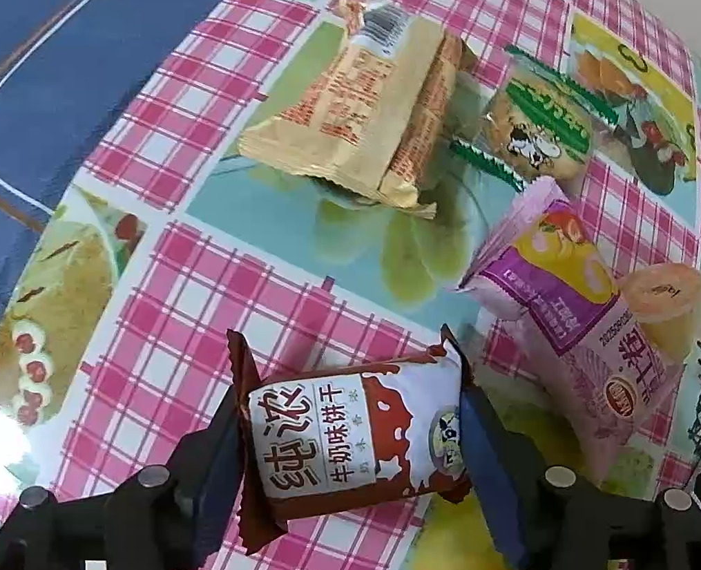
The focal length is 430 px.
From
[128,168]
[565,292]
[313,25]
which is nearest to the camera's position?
[565,292]

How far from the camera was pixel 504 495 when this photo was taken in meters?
0.071

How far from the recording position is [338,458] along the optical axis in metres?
0.105

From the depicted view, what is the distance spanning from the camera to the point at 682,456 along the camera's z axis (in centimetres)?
15.7

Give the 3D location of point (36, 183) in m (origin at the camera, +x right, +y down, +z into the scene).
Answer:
(-0.128, -0.041, 0.134)

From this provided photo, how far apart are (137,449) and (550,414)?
0.152m

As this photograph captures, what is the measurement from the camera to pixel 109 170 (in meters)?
0.141

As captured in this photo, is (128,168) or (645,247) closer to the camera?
(128,168)

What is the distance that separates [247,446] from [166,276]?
0.067 m

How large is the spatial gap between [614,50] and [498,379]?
0.232 metres

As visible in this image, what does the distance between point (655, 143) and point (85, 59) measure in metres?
0.310

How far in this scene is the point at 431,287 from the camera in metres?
0.152

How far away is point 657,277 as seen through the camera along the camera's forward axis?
0.149 metres

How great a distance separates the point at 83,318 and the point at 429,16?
0.685 ft

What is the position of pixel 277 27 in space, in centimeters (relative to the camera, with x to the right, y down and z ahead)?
(-3.4, -11.9, 16.9)

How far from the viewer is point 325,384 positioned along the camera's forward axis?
112 mm

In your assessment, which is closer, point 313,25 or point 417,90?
point 417,90

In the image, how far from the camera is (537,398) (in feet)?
0.489

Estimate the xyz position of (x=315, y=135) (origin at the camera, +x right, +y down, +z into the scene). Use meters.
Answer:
(-0.011, -0.046, 0.124)

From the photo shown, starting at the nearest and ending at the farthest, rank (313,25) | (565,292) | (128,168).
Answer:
(565,292) < (128,168) < (313,25)

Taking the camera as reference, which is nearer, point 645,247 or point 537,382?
point 537,382

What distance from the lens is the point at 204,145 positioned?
15.0 centimetres

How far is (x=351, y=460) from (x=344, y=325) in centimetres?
5.0
